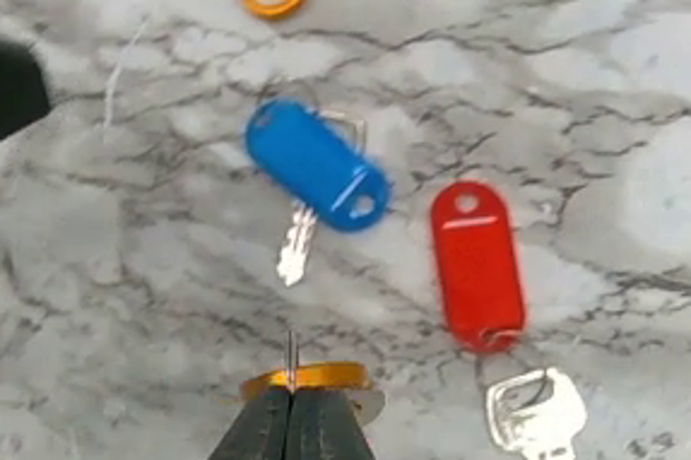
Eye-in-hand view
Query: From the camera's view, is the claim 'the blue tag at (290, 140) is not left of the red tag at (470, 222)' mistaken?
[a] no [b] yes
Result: b
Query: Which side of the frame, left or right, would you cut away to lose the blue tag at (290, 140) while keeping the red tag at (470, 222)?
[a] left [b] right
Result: a
